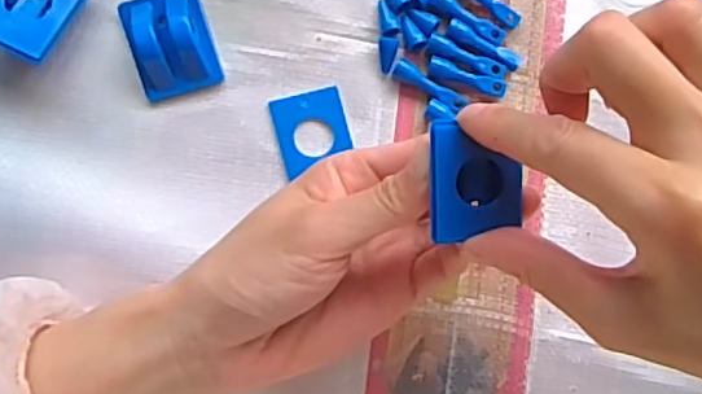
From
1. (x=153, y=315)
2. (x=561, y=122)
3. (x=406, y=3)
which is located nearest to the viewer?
(x=561, y=122)

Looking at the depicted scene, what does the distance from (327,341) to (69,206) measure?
13.0 centimetres

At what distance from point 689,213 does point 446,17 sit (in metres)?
0.178

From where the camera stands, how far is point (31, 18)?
0.333 m

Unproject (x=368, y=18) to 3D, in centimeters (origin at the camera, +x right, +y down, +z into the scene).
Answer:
(0.9, -8.2, 34.6)

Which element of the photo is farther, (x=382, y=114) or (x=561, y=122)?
(x=382, y=114)

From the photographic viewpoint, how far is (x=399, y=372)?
1.141 ft

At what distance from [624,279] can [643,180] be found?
0.041 metres

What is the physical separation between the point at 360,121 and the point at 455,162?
0.096 m

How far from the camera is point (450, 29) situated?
1.116 feet

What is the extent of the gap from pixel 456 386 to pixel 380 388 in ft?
0.115

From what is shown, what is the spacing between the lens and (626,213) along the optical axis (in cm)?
20.4

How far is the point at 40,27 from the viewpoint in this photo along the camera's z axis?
0.333m

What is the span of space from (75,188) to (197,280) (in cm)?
9.0

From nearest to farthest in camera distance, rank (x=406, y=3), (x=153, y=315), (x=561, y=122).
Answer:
(x=561, y=122) < (x=153, y=315) < (x=406, y=3)

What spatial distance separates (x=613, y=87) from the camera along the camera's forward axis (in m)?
0.209

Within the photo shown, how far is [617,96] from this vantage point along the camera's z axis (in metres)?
0.210

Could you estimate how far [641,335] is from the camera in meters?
0.231

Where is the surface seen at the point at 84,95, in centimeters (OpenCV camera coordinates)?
(-11.4, -4.5, 35.0)

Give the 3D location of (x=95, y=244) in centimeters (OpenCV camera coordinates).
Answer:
(-10.9, 2.0, 34.7)

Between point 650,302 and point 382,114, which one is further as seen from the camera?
point 382,114

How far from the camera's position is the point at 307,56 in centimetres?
34.7

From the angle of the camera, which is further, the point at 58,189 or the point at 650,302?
the point at 58,189
